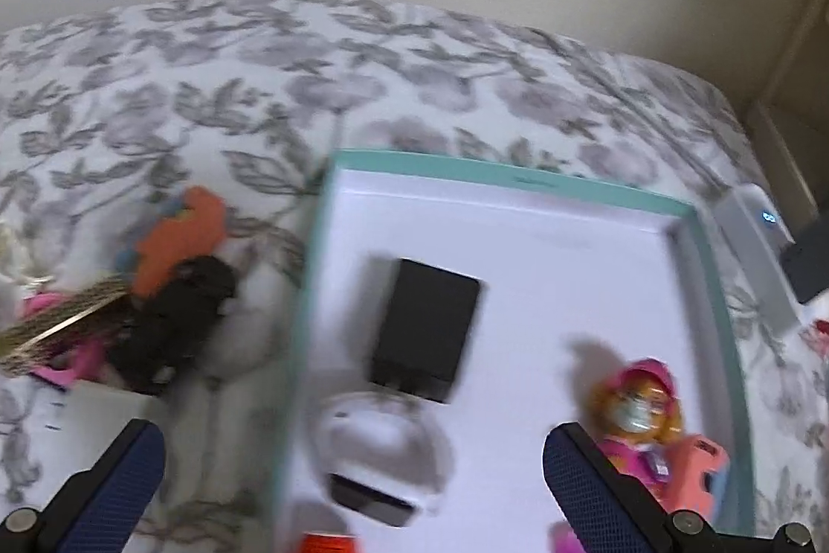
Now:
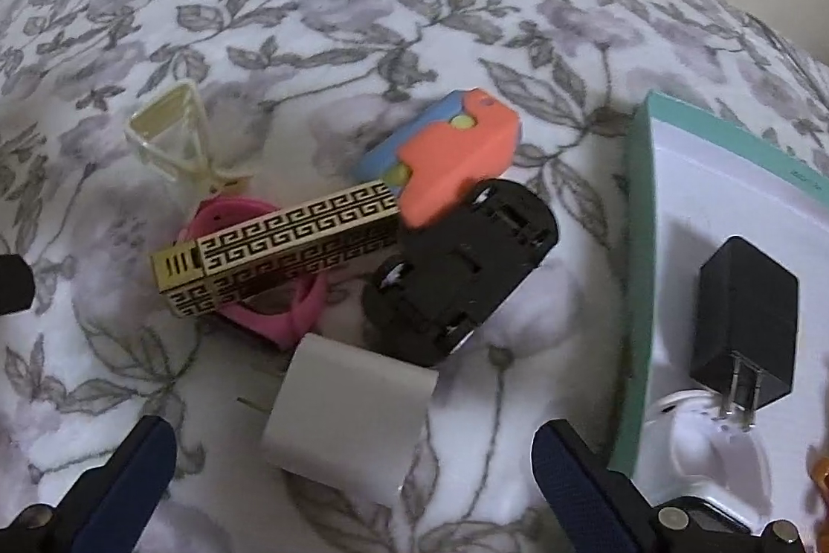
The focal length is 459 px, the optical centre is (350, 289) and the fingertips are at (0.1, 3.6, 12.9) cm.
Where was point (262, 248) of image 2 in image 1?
[48, 328]
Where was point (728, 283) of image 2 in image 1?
[382, 302]
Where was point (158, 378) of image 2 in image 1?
[12, 421]
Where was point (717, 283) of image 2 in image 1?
[383, 302]
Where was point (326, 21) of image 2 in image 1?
[119, 138]
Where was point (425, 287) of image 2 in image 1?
[141, 341]
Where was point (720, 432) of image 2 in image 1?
[408, 423]
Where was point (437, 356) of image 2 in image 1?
[156, 388]
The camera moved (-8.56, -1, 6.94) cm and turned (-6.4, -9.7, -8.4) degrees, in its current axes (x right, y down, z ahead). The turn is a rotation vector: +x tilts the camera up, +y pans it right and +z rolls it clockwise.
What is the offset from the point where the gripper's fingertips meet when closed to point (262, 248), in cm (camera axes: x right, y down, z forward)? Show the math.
Same point in image 1: (48, 328)
Lens distortion: too large to triangulate
Depth by eye ≈ 13.7 cm
Right of the camera = (x - centre x) * depth / focal length = (262 - 350) * 13.7 / 459 = -2.6 cm
Down from the camera = (y - centre y) * depth / focal length = (248 - 289) * 13.7 / 459 = -1.2 cm
From the fingertips = (right, down, depth) - fingertips = (-2.6, -1.2, 13.7) - (0.1, 3.6, 12.9) = (-2.7, -4.8, 0.8) cm
Would closing now pinch that exact spot? no
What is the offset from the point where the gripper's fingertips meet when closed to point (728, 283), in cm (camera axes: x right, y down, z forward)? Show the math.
Same point in image 1: (382, 302)
Lens distortion: too large to triangulate
Depth by eye ≈ 12.1 cm
Right of the camera ≈ 13.3 cm
Down from the camera ≈ -0.2 cm
From the fingertips = (right, down, depth) - fingertips = (13.3, -0.2, 12.1) - (0.1, 3.6, 12.9) = (13.2, -3.8, -0.8) cm
Would closing now pinch that exact spot? no
